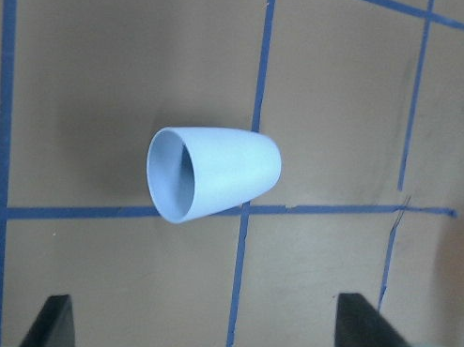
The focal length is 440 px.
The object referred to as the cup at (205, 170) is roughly 11.8 cm long.
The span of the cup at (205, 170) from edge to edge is 7.1 cm.
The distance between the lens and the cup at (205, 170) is 33.8 cm.
